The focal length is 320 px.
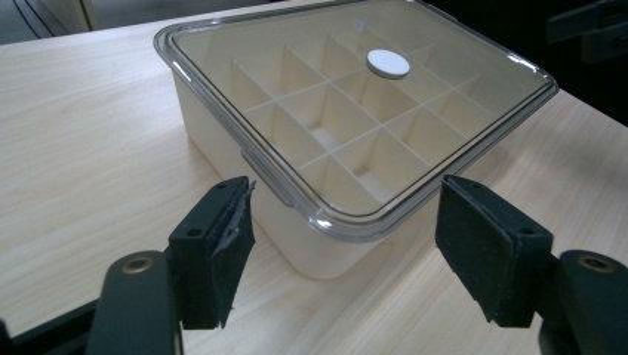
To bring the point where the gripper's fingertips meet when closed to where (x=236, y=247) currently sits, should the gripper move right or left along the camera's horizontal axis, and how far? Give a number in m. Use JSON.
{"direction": "left", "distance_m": 0.031}

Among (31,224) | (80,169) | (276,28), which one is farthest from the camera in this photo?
(276,28)

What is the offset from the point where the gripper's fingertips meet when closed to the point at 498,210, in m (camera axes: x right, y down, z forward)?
(0.034, 0.002, -0.035)

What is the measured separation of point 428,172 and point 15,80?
339mm

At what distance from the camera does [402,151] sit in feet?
0.80

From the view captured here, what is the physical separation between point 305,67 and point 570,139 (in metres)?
0.34

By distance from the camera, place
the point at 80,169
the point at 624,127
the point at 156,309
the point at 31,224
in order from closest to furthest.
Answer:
1. the point at 156,309
2. the point at 31,224
3. the point at 80,169
4. the point at 624,127

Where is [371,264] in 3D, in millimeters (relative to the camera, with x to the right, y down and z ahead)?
(42, 62, 229)

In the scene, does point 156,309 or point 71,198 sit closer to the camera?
point 156,309

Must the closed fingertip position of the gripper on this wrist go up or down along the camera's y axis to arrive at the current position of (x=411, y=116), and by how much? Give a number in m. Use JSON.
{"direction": "up", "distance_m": 0.060}

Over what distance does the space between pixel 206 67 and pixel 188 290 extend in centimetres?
22.5

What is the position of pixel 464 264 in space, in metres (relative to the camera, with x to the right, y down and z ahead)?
(0.041, 0.023, 0.086)

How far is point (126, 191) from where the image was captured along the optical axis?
22.6 cm

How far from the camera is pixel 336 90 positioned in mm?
271

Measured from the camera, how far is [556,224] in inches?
11.53

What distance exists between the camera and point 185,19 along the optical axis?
380 mm

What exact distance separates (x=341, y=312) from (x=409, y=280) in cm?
5.7

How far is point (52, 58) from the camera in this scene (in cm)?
29.7

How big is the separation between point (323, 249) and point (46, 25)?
1.67 meters

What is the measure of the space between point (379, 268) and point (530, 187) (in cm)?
20.1

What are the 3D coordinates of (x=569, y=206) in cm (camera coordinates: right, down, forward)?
(25.3, 2.9, 31.2)

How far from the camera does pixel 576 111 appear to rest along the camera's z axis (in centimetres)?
44.1

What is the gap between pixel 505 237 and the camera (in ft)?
0.23

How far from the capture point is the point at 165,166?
9.71 inches

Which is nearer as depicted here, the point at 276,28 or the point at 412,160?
the point at 412,160

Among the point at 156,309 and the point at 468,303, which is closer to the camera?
the point at 156,309

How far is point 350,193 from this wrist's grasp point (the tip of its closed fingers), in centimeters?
11.0
